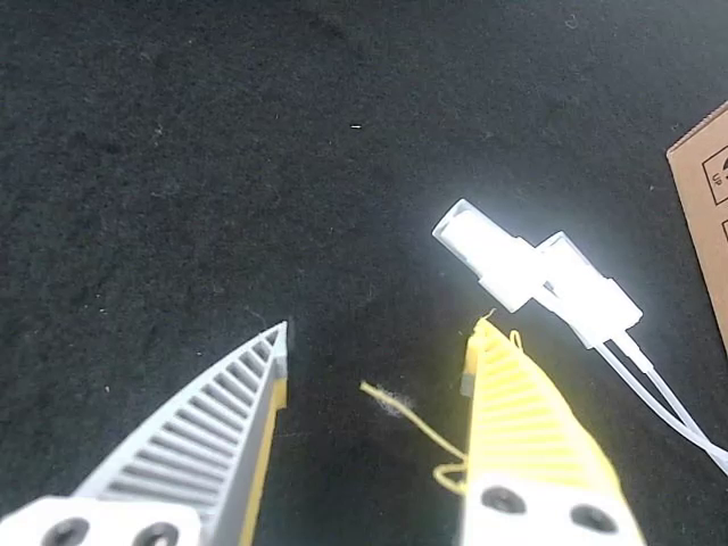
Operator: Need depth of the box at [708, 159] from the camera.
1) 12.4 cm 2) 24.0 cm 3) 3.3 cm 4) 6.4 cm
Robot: 2
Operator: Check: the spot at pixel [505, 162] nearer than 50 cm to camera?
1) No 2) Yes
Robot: 2
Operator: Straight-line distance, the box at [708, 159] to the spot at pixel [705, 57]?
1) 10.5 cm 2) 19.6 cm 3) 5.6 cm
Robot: 1
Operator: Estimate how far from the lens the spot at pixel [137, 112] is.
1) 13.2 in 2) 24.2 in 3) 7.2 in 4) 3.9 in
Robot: 3
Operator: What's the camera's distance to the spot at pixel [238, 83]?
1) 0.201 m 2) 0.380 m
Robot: 1
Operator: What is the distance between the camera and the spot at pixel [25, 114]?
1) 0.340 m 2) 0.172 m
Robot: 2
